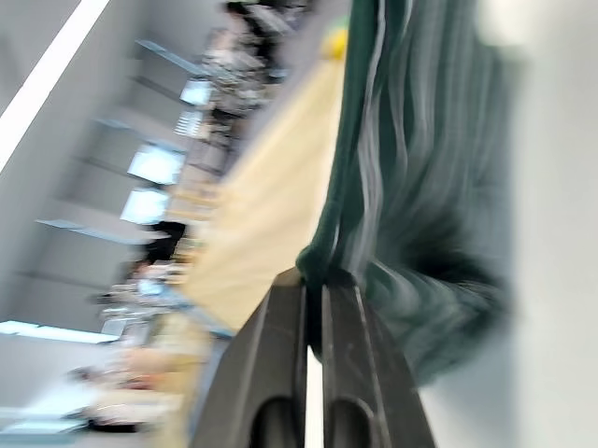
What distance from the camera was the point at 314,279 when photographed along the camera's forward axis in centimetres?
8.1

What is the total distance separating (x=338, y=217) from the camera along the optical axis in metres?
0.084

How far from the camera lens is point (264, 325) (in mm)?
65

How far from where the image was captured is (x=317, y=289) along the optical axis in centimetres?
8.1
